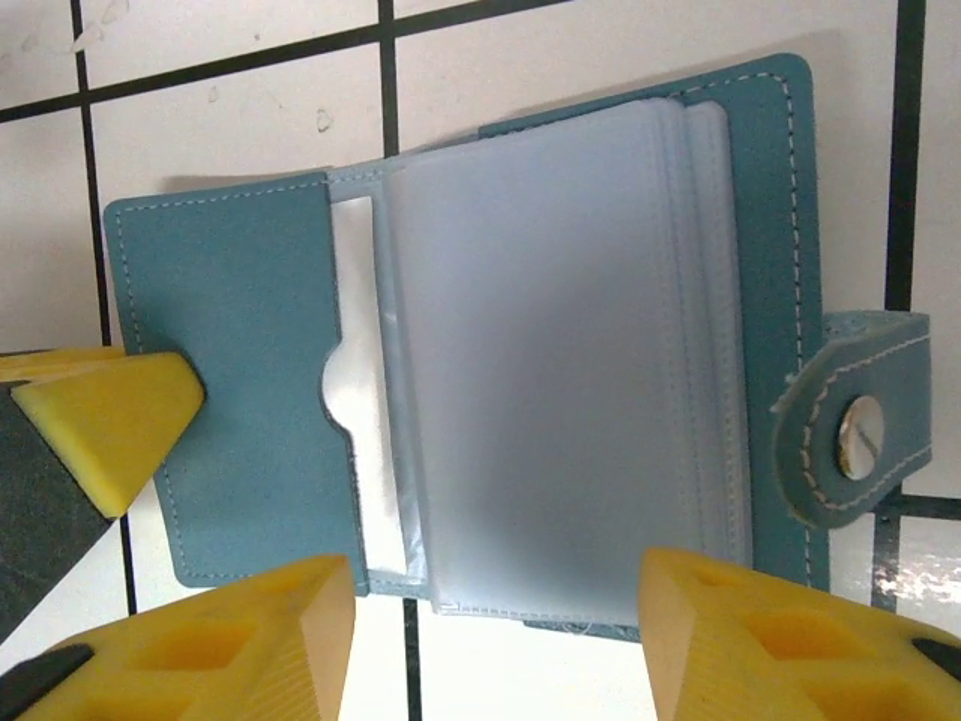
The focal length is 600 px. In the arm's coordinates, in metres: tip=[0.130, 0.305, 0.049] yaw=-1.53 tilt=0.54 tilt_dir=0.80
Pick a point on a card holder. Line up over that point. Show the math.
Card holder: at (225, 277)
Where the gripper would land: (542, 530)
Gap right in the image ≈ -0.082 m
Gap up in the image ≈ 0.054 m
Image right, in the arm's axes = (cos(yaw), sin(yaw)) = (cos(-1.53), sin(-1.53)) = (0.041, -0.999)
Image up, in the arm's axes = (-sin(yaw), cos(yaw)) = (0.999, 0.041)
Move = gap right × image right + gap up × image up = -0.082 × (0.041, -0.999) + 0.054 × (0.999, 0.041) = (0.051, 0.084) m
Target = tip + move = (0.130, 0.305) + (0.051, 0.084) = (0.181, 0.389) m
Distance to move = √(0.051² + 0.084²) = 0.098 m
Already lined up (within 0.02 m)? 0.098 ≥ 0.02, so no
